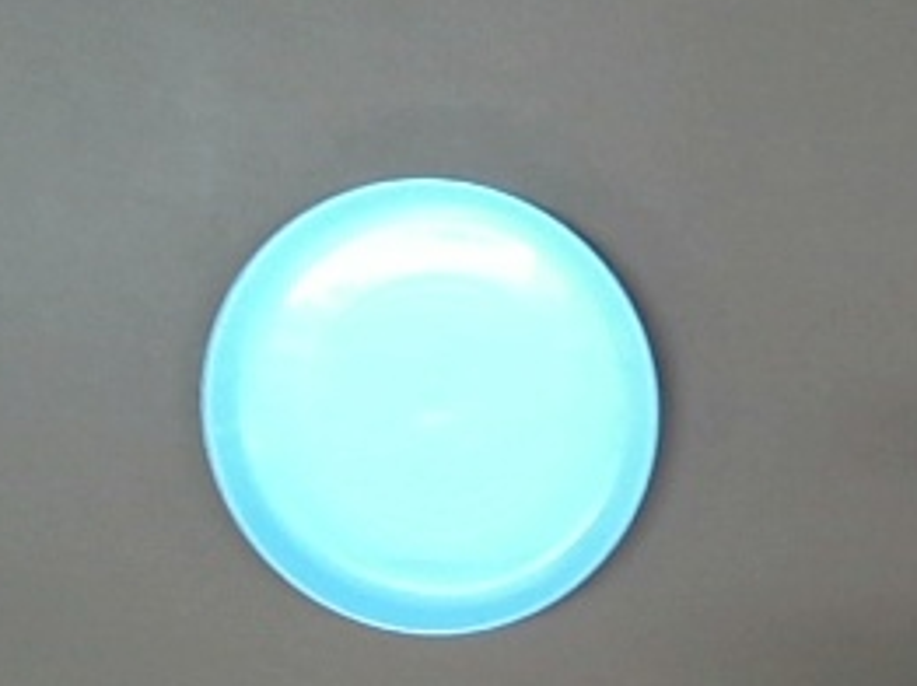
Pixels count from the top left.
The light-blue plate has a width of 186 millimetres.
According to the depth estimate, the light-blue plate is 567 millimetres from the camera.
